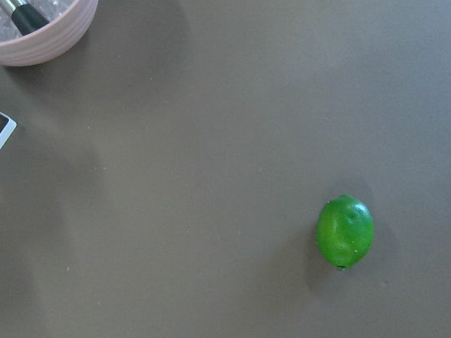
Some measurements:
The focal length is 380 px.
i need the depth for the pink bowl at (36, 48)
Answer in inches.
14.7 inches
Not the length, the width: how wide is the green lemon at (345, 229) (inches)?
2.0 inches
Camera-to-green lemon at (345, 229) range (inches)?
14.2 inches
